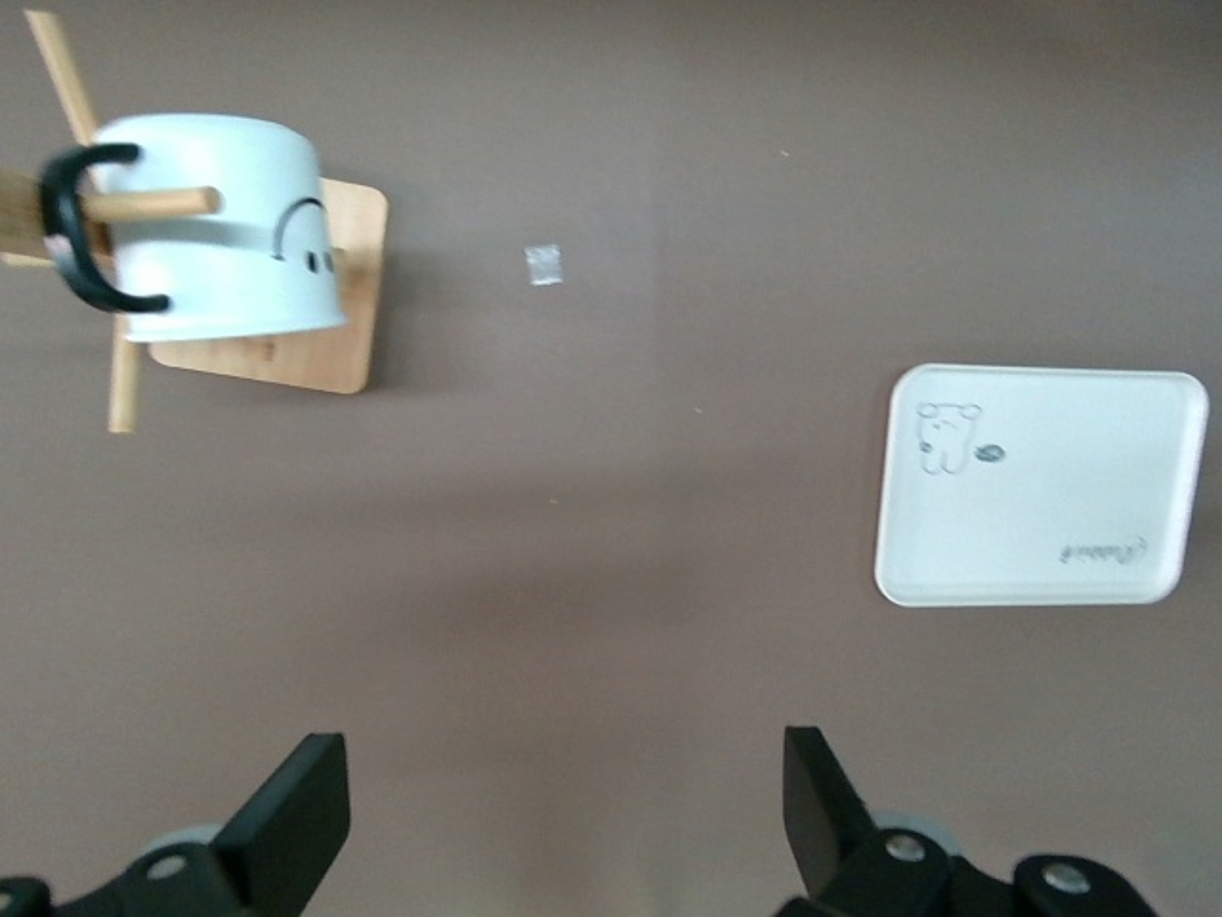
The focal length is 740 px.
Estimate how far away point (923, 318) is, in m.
0.639
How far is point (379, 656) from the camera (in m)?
0.634
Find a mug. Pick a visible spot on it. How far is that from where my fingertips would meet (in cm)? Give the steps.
Where the fingertips would meet: at (570, 746), depth: about 16.4 cm
Mug: at (243, 268), depth: about 30.7 cm
Ahead = object depth - fingertip depth = 30.7 - 16.4 = 14.3 cm
Right of the fingertips: about -14.6 cm
Down from the fingertips: about -14.5 cm
Total distance = sqrt(ahead^2 + right^2 + down^2) = sqrt(14.3^2 + (-14.6)^2 + (-14.5)^2) = 25.1 cm
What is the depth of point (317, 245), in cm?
33.5
